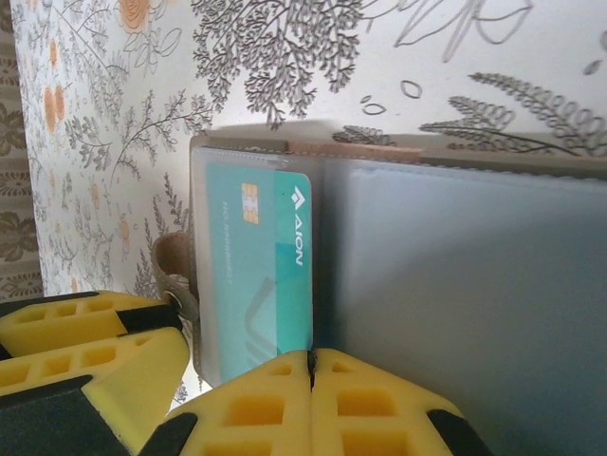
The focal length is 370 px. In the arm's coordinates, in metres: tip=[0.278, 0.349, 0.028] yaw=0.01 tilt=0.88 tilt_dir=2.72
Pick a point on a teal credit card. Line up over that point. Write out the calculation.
Teal credit card: at (261, 275)
Where the gripper would land: (348, 351)
Gap right in the picture: about -0.019 m
Gap up in the picture: about 0.021 m
Picture right, in the arm's axes = (cos(yaw), sin(yaw)) = (cos(0.01), sin(0.01)) = (1.000, 0.010)
Picture up, in the arm's axes = (-sin(yaw), cos(yaw)) = (-0.010, 1.000)
Move = gap right * picture right + gap up * picture up = -0.019 * (1.000, 0.010) + 0.021 * (-0.010, 1.000) = (-0.019, 0.021) m
Target = tip + move = (0.278, 0.349) + (-0.019, 0.021) = (0.259, 0.370) m
Distance to move = sqrt((-0.019)^2 + 0.021^2) = 0.028 m
Lined up already (within 0.02 m)? 0.028 >= 0.02, so no
